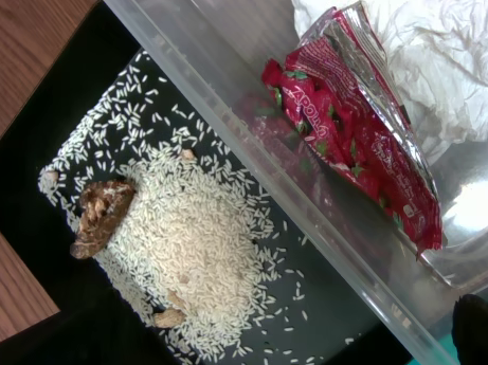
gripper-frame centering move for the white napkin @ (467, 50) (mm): 85 right and 59 up
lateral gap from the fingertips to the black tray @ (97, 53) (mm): 129 left
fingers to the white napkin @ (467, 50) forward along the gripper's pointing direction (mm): 105
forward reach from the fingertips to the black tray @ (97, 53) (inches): 7
